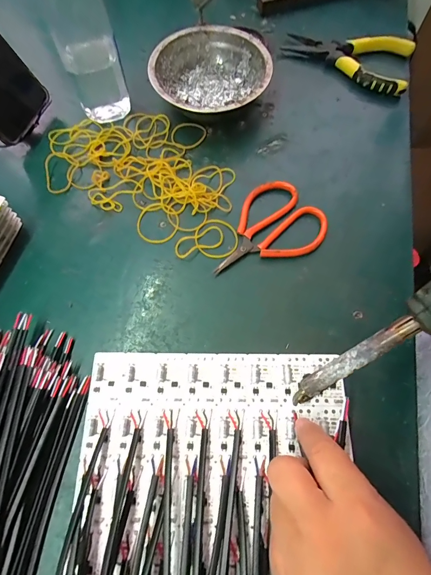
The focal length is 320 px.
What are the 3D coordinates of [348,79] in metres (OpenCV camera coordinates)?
(0.156, -0.244, 0.371)

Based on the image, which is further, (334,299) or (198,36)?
(198,36)

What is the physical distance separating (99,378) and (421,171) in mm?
845

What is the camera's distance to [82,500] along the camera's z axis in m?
0.224

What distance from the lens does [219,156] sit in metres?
0.342

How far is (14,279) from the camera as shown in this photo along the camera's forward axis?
0.960ft

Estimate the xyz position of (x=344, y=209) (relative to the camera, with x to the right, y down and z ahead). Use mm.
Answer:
(127, -77, 312)

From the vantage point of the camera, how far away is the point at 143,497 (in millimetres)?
228

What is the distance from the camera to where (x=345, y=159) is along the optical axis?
0.331 metres

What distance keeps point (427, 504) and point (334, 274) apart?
0.183 metres

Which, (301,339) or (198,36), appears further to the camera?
(198,36)

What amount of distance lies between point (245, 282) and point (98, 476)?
19.2 centimetres

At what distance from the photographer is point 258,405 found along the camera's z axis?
0.250 meters

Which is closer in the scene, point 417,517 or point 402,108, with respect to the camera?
point 417,517

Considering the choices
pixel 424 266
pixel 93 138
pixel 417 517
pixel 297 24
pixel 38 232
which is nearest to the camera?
pixel 417 517

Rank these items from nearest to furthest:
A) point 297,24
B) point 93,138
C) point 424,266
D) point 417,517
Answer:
point 417,517 < point 93,138 < point 297,24 < point 424,266

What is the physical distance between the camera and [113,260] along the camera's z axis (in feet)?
0.985

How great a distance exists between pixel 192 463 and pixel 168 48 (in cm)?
41.2

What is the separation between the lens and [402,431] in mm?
243

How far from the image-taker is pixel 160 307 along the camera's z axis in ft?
0.927

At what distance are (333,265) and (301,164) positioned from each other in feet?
0.385

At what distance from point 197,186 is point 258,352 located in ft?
0.570

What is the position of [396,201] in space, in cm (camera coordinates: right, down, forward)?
(18.1, -8.6, 31.6)
